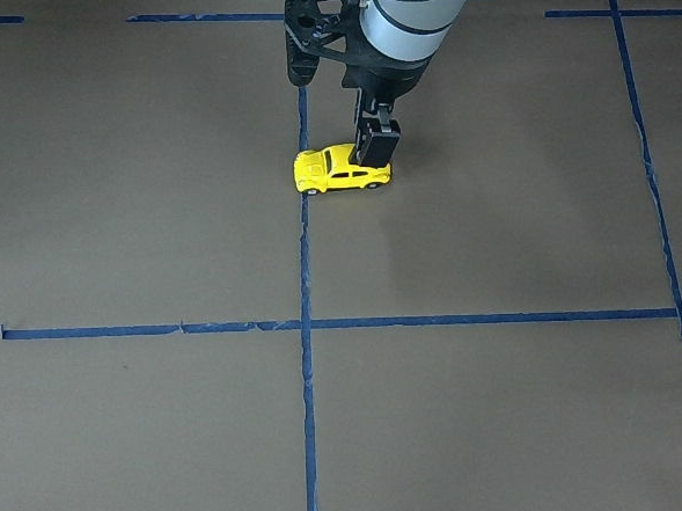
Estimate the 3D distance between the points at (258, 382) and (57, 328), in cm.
21.4
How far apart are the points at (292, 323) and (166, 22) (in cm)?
41.7
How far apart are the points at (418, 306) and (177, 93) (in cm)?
38.0
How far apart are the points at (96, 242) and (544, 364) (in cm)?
49.2
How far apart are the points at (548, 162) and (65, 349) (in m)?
0.565
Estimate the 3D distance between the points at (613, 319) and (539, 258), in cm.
10.0
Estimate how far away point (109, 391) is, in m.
0.801
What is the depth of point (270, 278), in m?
0.852
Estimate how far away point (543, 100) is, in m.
0.966
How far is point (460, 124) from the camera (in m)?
0.942
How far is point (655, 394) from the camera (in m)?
0.819
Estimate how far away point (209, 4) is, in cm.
100.4
